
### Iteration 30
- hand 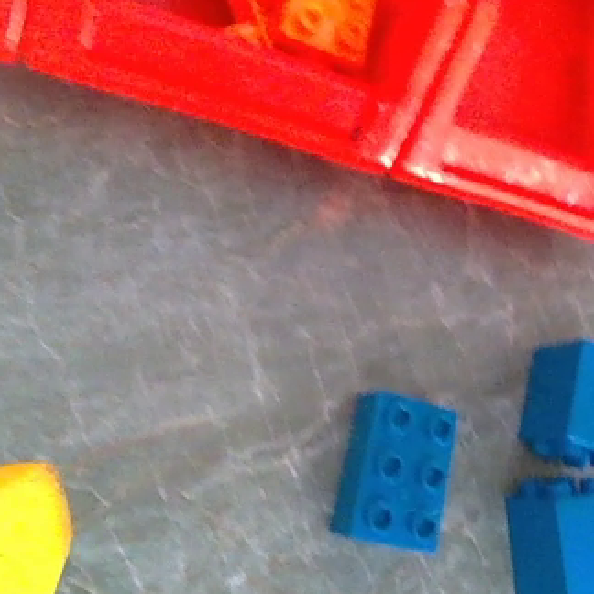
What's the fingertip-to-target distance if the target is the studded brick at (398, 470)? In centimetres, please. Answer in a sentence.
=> Measured from the fingertips, the studded brick at (398, 470) is 15.1 centimetres away.

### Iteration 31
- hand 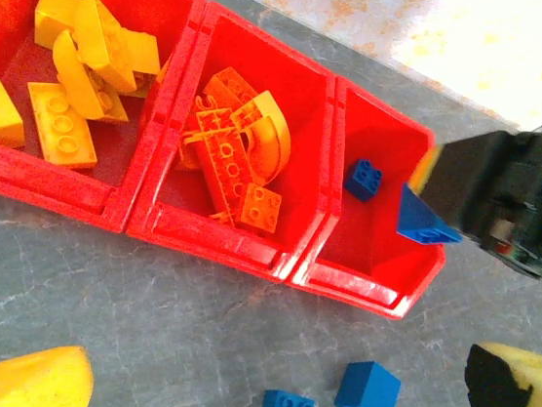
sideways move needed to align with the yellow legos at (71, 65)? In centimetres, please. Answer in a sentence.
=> Measured sideways from the fingers, the position of the yellow legos at (71, 65) is 13.9 centimetres to the left.

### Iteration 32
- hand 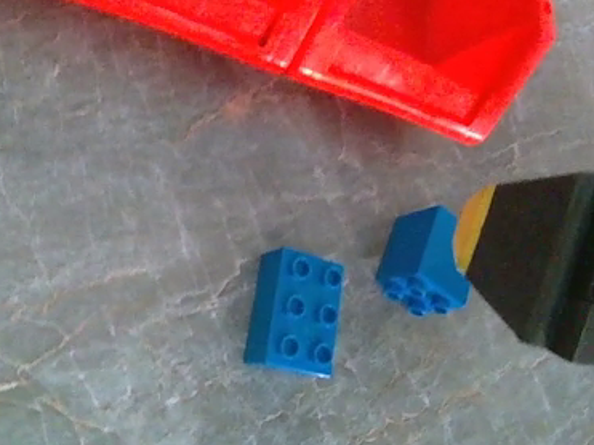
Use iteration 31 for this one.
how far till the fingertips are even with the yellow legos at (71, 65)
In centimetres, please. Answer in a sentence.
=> Depth-wise, along the approach, the yellow legos at (71, 65) lies in front of the fingers by 20.5 centimetres.
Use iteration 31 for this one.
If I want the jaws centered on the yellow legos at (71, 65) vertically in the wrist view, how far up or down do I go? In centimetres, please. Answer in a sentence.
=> Looking through the wrist camera, the vertical separation between the gripper's forward line and the yellow legos at (71, 65) is 5.5 centimetres up.
